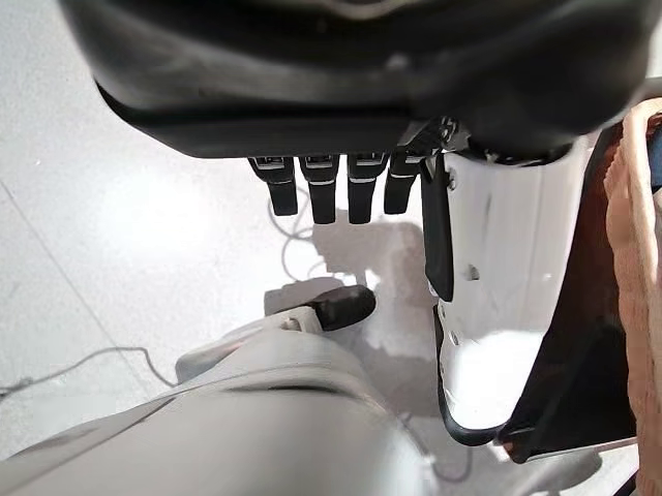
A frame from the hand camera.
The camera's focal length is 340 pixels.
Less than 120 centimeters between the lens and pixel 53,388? yes
